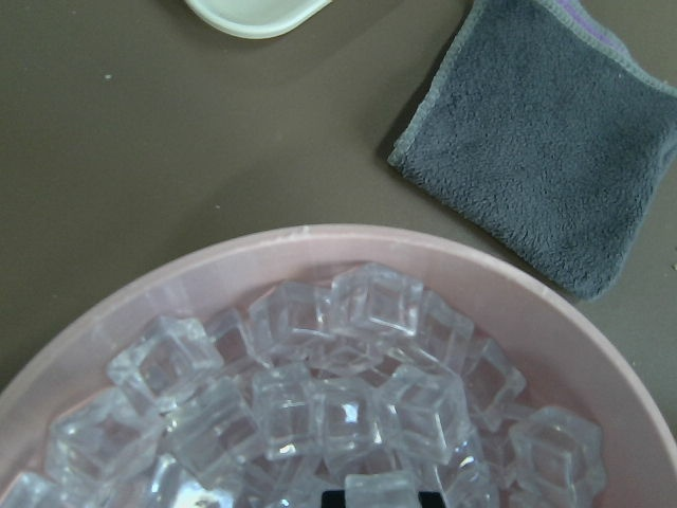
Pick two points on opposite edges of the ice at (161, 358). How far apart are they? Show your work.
True span ≈ 2.4 cm
Opposite edges: (142, 337), (193, 392)
Span in pixels = √((193 - 142)² + (392 - 337)²) = 75 px
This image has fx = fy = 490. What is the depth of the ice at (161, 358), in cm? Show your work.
Depth = focal length × true span / span in pixels = 490 × 2.4 / 75 = 15.7 cm
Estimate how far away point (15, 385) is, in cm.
11.1
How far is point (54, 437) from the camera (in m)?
0.14
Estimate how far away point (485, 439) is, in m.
0.16
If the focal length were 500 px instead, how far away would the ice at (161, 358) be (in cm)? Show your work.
Depth = focal length × true span / span in pixels = 500 × 2.4 / 75 = 16.0 cm
